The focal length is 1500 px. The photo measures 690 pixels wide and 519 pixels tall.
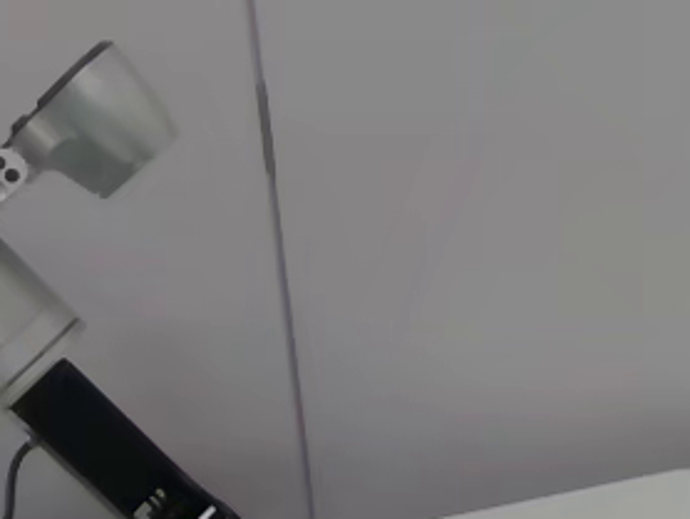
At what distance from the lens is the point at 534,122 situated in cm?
77.3

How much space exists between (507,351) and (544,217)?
0.248ft

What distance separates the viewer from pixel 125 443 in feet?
1.635

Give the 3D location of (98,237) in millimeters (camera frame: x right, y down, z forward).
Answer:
(-119, -11, 751)

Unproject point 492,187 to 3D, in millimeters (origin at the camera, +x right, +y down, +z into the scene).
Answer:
(76, -38, 777)

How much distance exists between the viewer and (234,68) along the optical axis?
74.1cm

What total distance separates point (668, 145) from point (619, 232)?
5.3 centimetres

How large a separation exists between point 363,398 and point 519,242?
117mm

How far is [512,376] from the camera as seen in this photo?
806 mm

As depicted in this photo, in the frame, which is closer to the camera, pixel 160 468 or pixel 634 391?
pixel 160 468

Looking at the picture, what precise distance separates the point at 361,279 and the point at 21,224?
0.551 feet

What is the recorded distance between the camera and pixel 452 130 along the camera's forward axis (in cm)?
76.6

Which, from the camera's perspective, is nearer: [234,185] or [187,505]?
[187,505]

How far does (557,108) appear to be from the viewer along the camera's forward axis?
2.535 feet

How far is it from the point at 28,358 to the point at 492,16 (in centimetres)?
35.3

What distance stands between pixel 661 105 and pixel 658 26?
1.64 inches

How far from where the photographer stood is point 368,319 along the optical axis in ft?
2.572

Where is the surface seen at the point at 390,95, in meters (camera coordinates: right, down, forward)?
(0.023, -0.082, 0.757)

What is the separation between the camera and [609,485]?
2.517 ft

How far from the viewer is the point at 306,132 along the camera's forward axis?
75.4 cm

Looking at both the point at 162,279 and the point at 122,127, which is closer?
the point at 122,127
